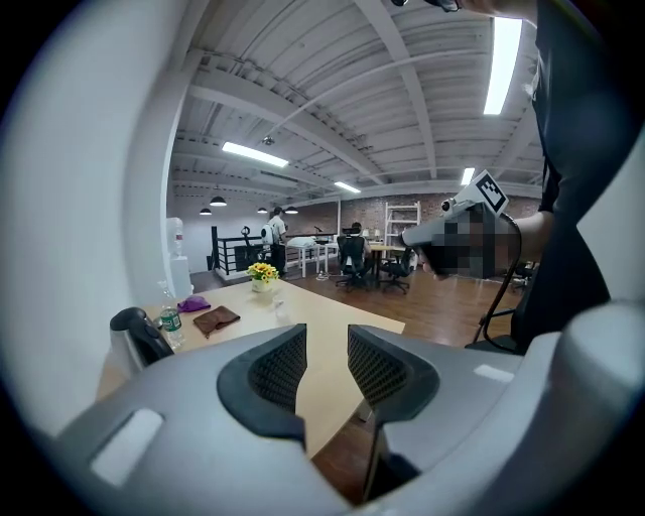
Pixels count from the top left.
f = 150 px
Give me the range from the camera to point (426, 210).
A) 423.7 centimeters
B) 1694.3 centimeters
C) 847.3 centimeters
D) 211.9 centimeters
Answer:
A
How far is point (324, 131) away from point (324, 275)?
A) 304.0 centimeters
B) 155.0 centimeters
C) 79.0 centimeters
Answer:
A
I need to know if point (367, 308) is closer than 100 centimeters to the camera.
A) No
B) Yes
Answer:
A
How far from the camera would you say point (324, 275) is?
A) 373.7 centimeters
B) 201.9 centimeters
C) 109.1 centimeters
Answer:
A
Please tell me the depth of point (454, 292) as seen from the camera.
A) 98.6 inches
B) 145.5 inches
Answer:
A
